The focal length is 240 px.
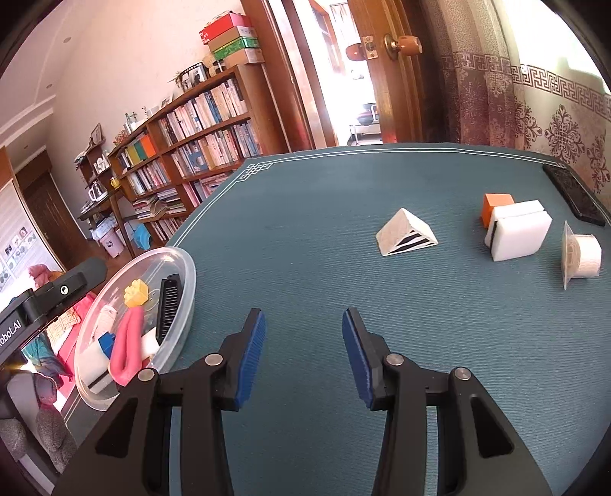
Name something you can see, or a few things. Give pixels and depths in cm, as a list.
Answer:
- white wedge [405,233]: 19.0 cm
- bench [306,229]: 27.4 cm

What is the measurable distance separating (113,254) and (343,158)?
3.136m

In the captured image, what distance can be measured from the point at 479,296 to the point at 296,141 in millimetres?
1296

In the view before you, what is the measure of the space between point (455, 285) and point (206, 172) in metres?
1.471

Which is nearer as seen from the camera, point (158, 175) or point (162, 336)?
point (162, 336)

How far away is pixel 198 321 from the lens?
213 millimetres

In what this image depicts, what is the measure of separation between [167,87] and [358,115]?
7.203ft

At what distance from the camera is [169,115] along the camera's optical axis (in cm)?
113.6

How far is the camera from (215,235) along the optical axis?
32.6cm

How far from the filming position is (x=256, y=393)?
5.81 inches

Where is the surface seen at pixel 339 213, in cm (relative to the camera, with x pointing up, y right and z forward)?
(4.9, 4.6, 27.7)

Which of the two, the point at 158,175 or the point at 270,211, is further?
the point at 158,175

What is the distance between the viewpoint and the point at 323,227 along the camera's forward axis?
0.267m

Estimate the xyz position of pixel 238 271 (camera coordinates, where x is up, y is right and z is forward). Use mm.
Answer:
(-18, -69, 253)

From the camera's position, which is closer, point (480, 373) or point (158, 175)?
point (480, 373)

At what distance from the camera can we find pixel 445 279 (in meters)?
0.169

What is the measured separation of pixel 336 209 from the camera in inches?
11.30

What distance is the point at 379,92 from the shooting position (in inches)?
15.50
